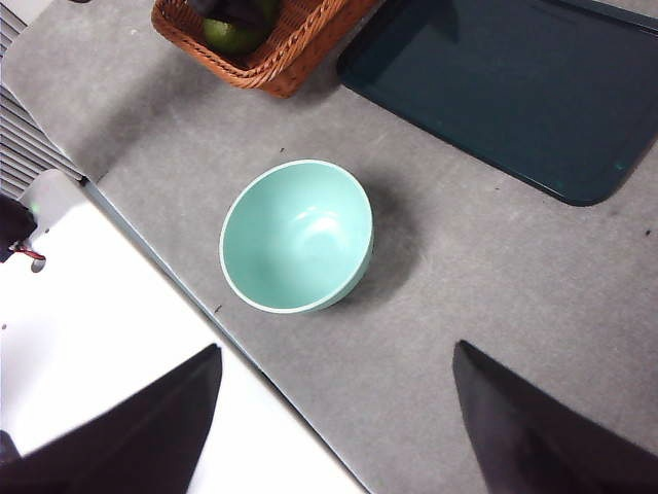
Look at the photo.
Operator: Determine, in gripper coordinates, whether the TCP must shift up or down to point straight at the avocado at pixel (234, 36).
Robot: up
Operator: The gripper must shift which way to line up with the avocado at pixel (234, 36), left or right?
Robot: left
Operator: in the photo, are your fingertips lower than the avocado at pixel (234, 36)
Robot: yes
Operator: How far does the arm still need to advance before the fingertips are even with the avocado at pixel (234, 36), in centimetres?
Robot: 40.1
